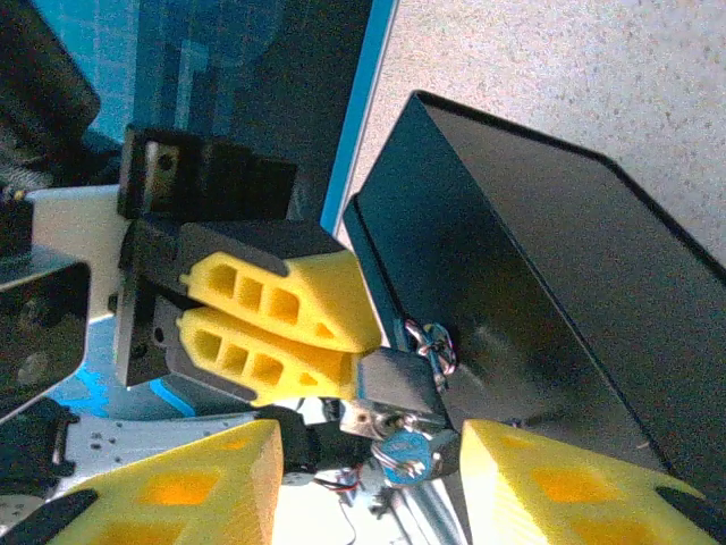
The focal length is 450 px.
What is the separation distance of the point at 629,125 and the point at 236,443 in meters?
0.32

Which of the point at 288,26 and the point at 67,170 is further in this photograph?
the point at 288,26

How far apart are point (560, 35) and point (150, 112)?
0.52 meters

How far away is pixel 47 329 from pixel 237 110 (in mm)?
581

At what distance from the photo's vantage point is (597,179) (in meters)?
0.26

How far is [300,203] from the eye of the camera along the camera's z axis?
0.76 meters

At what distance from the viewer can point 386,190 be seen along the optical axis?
23.1 cm

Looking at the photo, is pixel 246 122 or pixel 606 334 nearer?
pixel 606 334

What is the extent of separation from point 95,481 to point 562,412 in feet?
0.40

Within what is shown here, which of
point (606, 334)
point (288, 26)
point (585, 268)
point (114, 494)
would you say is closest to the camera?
point (114, 494)

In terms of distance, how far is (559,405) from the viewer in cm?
13.6

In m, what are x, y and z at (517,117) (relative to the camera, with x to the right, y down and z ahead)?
(0.133, -0.138, 0.382)

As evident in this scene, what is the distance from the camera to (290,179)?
194 mm

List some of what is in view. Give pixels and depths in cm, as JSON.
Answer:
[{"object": "key", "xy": [405, 452], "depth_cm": 12.2}, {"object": "padlock", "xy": [397, 384], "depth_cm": 13.5}]

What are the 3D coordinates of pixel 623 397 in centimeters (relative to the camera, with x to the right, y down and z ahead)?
(7.2, 3.3, 12.2)

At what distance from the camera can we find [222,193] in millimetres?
173

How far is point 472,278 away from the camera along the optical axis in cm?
17.2

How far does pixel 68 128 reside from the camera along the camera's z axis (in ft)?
0.60
